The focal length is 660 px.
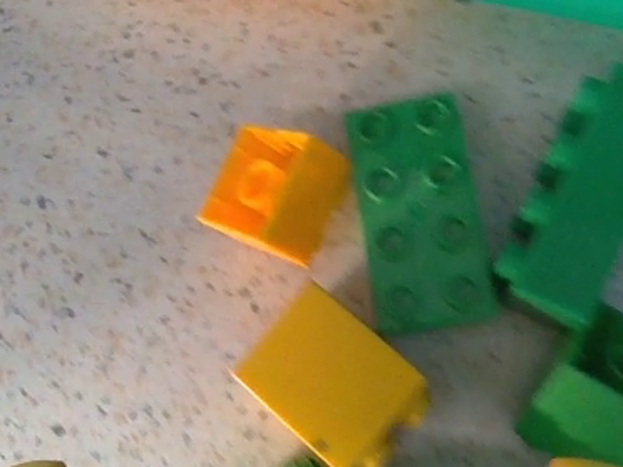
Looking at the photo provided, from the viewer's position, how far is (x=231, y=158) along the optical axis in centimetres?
19.0

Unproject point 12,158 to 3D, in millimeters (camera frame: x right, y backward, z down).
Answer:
(-103, -223, -26)

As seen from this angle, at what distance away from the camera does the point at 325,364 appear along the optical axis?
0.16 meters

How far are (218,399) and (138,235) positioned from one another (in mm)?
58

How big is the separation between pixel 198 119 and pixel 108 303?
6.6 centimetres

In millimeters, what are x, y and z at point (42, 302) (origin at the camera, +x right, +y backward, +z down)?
(-88, -211, 22)

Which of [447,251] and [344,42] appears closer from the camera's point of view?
[447,251]

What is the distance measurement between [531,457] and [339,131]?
110 mm

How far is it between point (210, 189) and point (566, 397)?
11.9 centimetres

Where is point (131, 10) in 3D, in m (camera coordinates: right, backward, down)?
(-0.062, -0.226, -0.077)

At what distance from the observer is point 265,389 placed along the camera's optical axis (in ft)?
0.53

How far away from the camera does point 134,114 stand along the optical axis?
21.8 cm

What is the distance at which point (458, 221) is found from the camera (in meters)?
0.17

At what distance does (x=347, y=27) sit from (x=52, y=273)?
0.12 meters

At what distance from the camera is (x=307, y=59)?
21.2 centimetres

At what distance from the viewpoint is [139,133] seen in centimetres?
21.7

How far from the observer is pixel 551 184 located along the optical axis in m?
0.17

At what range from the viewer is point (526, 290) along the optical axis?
158mm

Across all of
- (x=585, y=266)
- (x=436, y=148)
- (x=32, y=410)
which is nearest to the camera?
(x=585, y=266)

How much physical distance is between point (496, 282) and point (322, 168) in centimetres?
5.6

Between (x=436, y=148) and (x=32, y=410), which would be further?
(x=32, y=410)

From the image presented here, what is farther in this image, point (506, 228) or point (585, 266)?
point (506, 228)

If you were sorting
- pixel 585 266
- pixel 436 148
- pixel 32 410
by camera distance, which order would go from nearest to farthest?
1. pixel 585 266
2. pixel 436 148
3. pixel 32 410
